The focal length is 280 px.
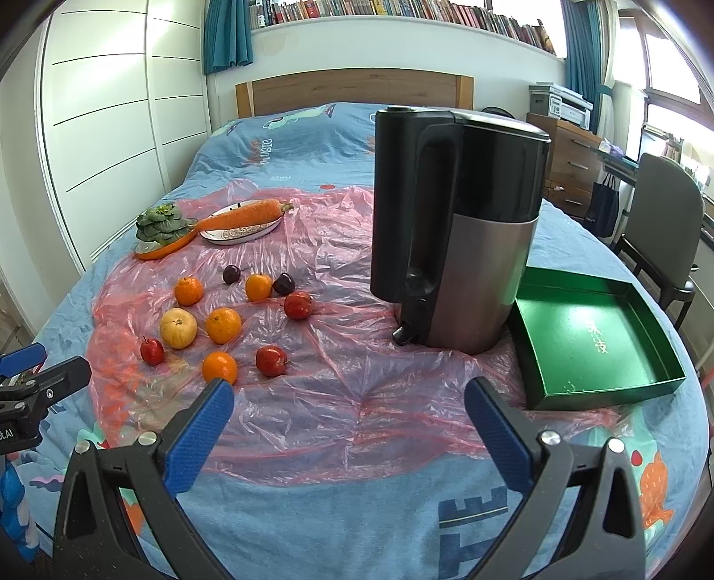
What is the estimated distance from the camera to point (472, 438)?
0.20 metres

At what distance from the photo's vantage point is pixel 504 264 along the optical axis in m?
0.21

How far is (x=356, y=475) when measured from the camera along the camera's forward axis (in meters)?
0.18

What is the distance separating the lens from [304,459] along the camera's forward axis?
7.71 inches

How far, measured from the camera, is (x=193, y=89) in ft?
3.94

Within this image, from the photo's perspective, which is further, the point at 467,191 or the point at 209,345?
the point at 209,345

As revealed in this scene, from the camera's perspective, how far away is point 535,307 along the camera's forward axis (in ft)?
1.03

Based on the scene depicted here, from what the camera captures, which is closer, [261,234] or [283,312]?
[283,312]

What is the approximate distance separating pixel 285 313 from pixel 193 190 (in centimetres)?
82.6

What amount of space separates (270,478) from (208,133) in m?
2.12

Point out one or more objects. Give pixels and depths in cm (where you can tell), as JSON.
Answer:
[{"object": "kettle", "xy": [455, 232], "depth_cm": 20.3}, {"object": "chair", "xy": [661, 223]}, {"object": "empty green box", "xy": [594, 339]}, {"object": "orange", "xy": [223, 325], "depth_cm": 29.5}]

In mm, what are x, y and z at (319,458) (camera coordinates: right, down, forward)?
(-24, 130, 197)

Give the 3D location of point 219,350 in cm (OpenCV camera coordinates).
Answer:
(-15.1, 5.9, 29.3)

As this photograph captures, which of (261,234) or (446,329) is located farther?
(261,234)

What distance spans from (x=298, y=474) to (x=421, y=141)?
252 millimetres

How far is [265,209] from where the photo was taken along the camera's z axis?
1.684 feet

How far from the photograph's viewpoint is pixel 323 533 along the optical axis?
0.480 feet

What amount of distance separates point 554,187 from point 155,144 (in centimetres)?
236.3
